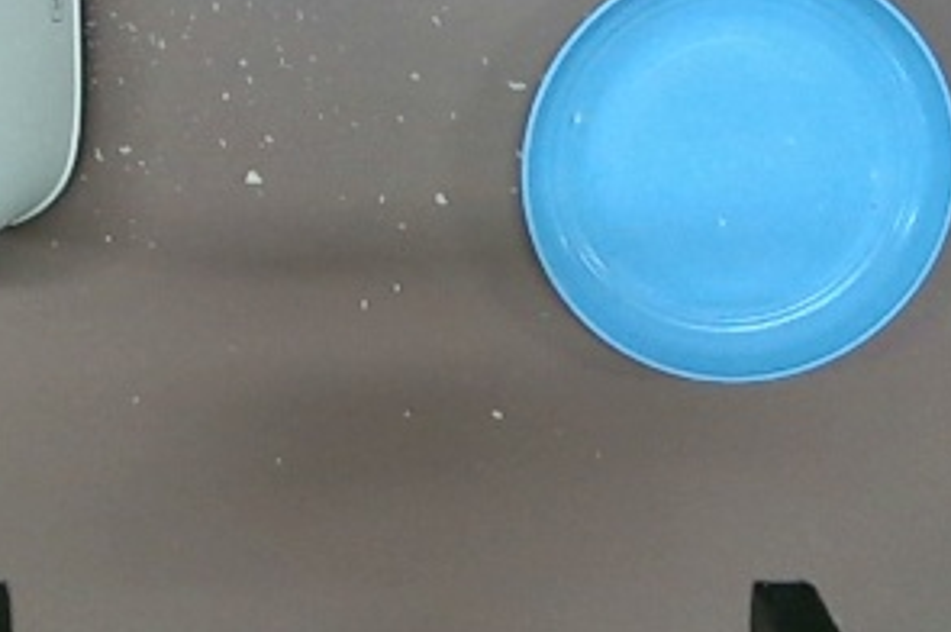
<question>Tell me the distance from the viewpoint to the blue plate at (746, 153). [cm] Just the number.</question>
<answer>58.1</answer>
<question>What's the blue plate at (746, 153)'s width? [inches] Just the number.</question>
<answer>7.8</answer>
